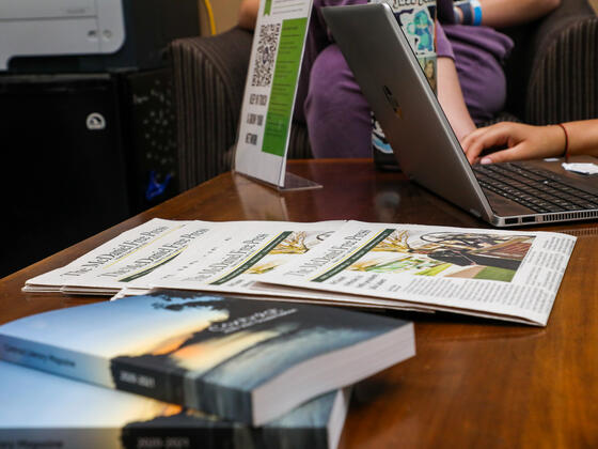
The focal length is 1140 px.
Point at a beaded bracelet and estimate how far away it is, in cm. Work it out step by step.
Position in the image: (566, 142)
Edge pixels: (562, 123), (567, 161)
Size in the image = sqrt((567 - 562)^2 + (161 - 123)^2) = 38 px
Physical size ≈ 4.2 cm
Depth = focal length * physical size / size in the image = 1140 * 4.2 / 38 = 126.0 cm
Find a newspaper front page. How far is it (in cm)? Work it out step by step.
Position in the image: (438, 268)
Edge pixels: (265, 275), (562, 273)
Size in the image = sqrt((562 - 265)^2 + (275 - 273)^2) = 297 px
Physical size ≈ 19.8 cm
Depth = focal length * physical size / size in the image = 1140 * 19.8 / 297 = 76.0 cm
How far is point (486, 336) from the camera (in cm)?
68.0
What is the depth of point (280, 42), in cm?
120.4
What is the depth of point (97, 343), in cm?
61.0
